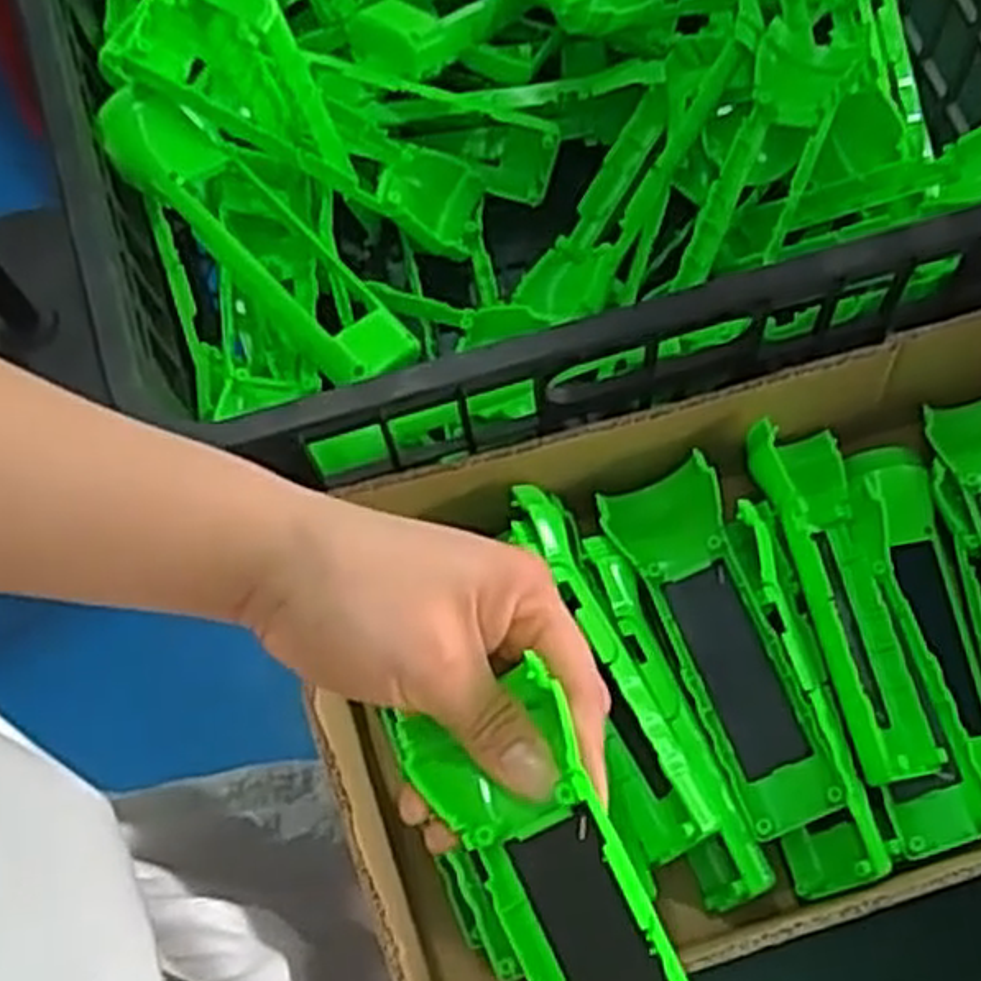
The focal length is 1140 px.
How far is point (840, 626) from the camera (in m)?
0.48
